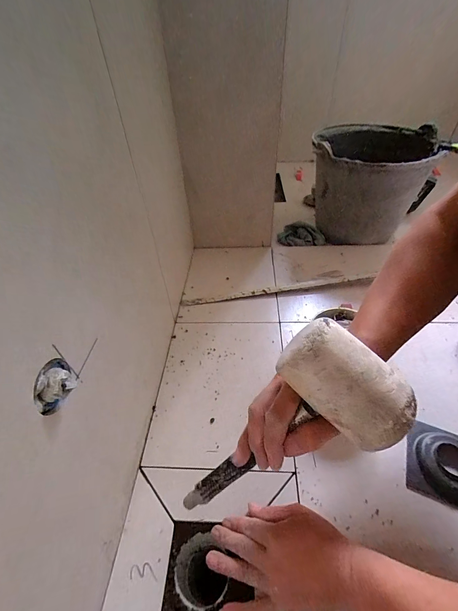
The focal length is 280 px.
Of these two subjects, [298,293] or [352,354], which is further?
[298,293]

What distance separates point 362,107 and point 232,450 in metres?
1.37

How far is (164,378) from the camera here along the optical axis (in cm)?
51.5

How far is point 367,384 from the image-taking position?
208 millimetres

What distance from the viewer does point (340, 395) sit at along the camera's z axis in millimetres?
212

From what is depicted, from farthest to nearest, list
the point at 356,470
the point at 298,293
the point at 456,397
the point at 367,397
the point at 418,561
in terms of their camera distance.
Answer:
the point at 298,293 → the point at 456,397 → the point at 356,470 → the point at 418,561 → the point at 367,397

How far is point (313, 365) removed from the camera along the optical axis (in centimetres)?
21.4

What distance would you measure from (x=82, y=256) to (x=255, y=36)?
45.9cm

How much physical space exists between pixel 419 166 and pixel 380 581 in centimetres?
74.2

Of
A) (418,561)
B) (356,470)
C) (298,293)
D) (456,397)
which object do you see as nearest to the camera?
(418,561)

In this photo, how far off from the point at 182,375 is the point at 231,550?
26.4cm

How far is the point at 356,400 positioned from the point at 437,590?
19.1cm

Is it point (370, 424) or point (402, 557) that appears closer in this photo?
point (370, 424)

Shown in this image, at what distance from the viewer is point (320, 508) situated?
14.29 inches

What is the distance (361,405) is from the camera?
0.21 m

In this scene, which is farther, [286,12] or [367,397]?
[286,12]

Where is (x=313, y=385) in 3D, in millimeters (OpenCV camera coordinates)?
(66, 62, 217)

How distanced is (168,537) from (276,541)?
0.471 ft

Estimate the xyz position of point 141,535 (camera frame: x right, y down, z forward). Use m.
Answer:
(-0.112, 0.296, 0.358)

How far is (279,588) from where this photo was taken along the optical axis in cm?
28.1

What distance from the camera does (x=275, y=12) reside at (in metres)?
0.47

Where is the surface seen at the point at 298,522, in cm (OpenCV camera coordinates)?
(7.9, 24.6, 31.6)

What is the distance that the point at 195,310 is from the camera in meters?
0.64
